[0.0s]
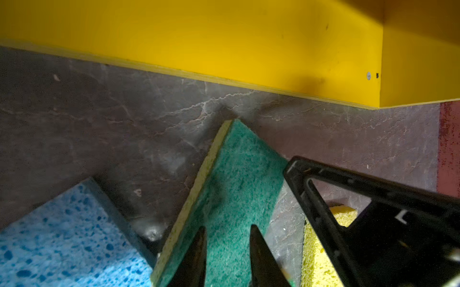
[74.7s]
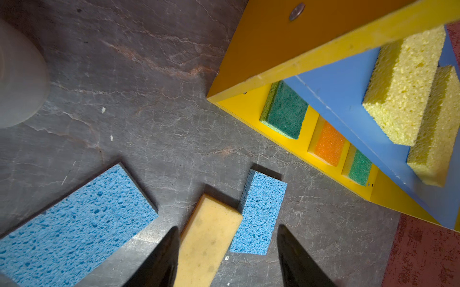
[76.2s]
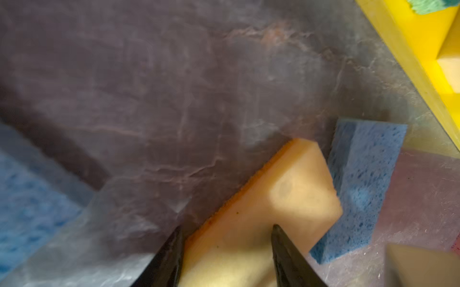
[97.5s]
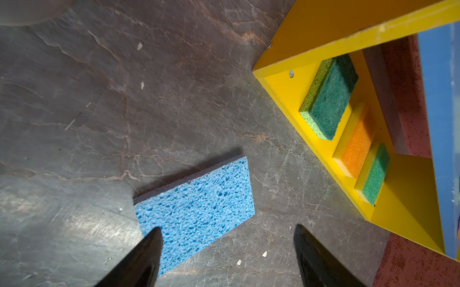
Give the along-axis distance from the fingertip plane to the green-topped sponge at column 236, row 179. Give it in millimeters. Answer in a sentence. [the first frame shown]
The remaining forward travel before the fingers are even with the green-topped sponge at column 236, row 179 is 34 millimeters.
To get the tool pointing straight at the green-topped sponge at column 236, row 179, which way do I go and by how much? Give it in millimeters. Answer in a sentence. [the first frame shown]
The horizontal and vertical correction to target the green-topped sponge at column 236, row 179 is 7 millimeters to the right and 12 millimeters up.
